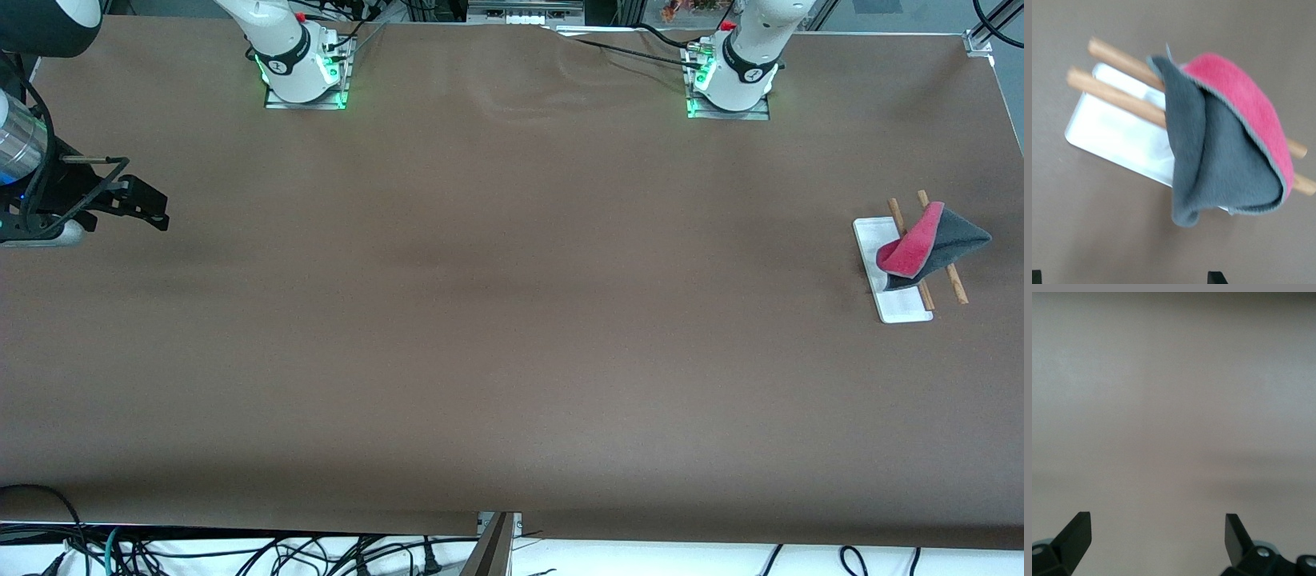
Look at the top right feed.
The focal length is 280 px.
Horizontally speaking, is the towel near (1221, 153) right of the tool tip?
yep
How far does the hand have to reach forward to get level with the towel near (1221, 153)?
approximately 4.7 centimeters
